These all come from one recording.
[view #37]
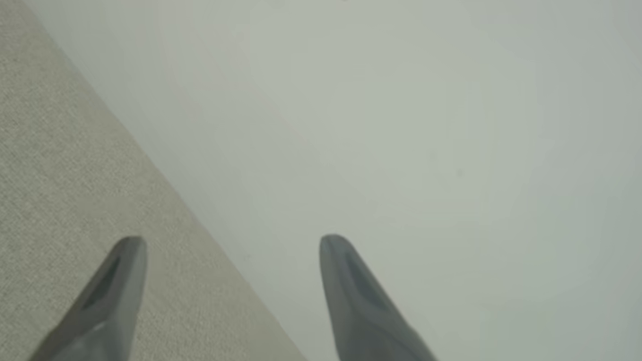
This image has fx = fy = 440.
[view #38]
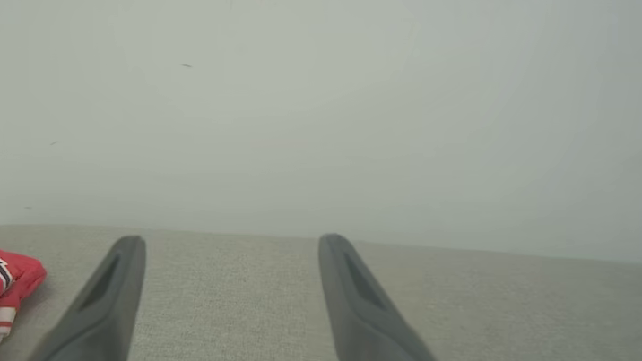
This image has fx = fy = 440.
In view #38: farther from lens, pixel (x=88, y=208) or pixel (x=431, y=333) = pixel (x=88, y=208)
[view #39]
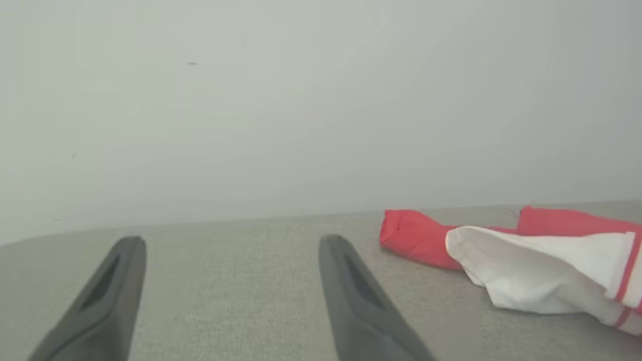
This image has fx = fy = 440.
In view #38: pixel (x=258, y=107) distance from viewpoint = 0.618 metres
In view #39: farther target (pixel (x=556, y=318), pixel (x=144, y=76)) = pixel (x=144, y=76)
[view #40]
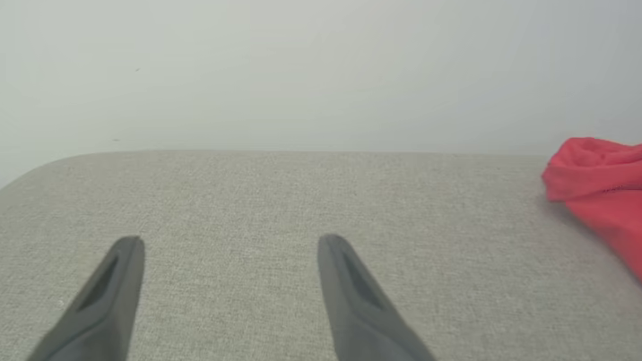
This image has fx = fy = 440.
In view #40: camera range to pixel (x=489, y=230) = 0.317 metres
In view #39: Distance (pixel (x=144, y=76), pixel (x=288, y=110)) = 0.212 metres
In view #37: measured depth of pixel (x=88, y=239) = 0.269 metres
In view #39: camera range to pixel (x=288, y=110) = 0.650 metres
